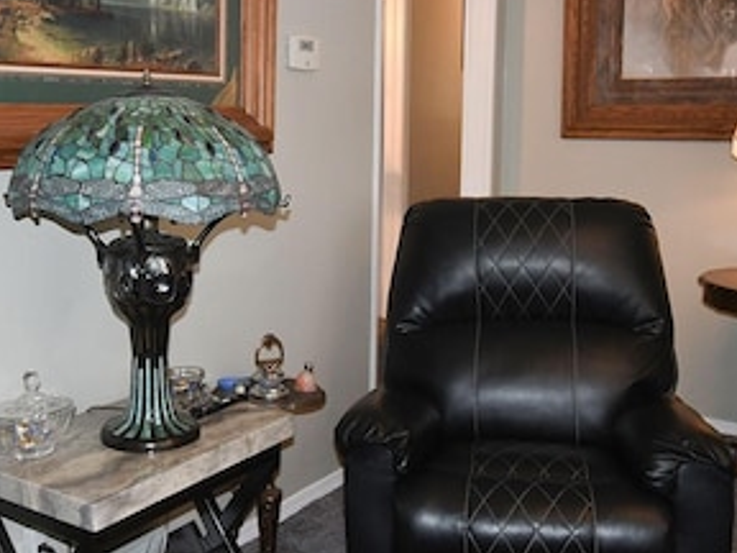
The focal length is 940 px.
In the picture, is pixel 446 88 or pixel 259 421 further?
pixel 446 88

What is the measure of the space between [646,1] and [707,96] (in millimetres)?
466

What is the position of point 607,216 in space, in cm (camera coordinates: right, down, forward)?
(68, -18, 275)

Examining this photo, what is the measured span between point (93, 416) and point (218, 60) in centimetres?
104

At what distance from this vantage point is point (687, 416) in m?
2.39

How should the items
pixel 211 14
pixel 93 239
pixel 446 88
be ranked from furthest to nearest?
pixel 446 88, pixel 211 14, pixel 93 239

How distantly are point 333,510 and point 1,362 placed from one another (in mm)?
1464

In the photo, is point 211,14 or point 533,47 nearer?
point 211,14

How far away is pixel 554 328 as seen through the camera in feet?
8.79

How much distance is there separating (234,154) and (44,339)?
2.35 ft

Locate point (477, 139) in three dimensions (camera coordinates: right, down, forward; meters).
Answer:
(0.48, -0.62, 4.25)

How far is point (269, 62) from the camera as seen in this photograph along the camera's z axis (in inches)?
107

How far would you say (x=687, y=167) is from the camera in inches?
155

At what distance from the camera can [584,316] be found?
2.70m

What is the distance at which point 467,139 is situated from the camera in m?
4.28

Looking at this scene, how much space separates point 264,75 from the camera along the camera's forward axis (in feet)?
8.89

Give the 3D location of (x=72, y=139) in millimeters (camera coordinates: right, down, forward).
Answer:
(-568, -263, 1754)

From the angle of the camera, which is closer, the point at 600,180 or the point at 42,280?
the point at 42,280

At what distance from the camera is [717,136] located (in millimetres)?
3844

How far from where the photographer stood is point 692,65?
151 inches

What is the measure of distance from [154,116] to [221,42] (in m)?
0.88

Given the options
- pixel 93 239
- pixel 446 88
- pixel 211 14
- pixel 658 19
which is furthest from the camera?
pixel 446 88

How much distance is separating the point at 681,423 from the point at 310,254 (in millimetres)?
1261
